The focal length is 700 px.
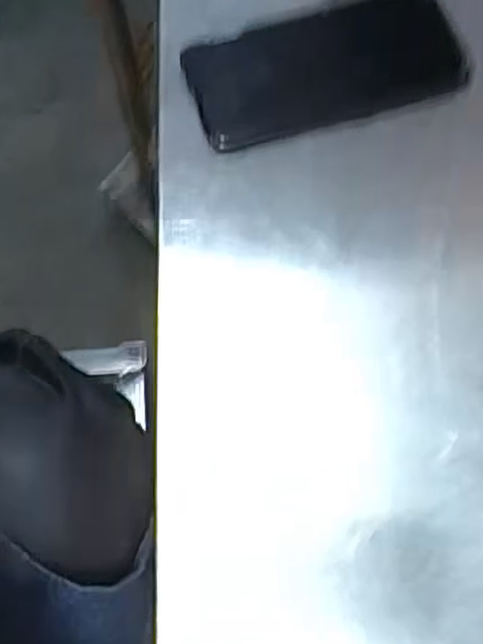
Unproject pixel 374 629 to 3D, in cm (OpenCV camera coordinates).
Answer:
(6.2, 14.6, 34.7)

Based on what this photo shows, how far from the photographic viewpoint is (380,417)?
372mm

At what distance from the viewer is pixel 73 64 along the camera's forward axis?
4.031ft

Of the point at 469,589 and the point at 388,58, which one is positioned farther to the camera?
the point at 388,58

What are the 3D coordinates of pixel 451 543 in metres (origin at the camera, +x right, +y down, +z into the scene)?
(0.100, 0.106, 0.352)

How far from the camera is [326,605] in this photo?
354 mm

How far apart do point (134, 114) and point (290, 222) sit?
841 mm

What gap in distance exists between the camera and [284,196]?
39.8 centimetres

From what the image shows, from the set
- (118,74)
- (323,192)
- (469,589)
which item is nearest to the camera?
(469,589)

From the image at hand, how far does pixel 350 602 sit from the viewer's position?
0.352m

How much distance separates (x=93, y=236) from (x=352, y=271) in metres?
0.866

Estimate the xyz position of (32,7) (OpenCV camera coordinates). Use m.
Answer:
(-0.401, -0.602, 1.285)

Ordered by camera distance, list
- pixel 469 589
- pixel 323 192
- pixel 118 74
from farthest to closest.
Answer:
pixel 118 74
pixel 323 192
pixel 469 589

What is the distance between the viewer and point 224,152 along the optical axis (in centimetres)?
40.4

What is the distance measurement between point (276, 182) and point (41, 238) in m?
0.894

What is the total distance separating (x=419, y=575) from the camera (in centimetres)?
35.1

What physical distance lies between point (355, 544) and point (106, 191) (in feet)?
3.019

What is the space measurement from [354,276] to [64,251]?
0.896 meters

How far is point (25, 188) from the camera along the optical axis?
122.0 centimetres

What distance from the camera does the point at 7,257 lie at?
1212 mm

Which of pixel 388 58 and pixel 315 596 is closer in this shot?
pixel 315 596

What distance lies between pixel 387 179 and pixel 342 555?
0.671ft

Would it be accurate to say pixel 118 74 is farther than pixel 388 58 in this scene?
Yes
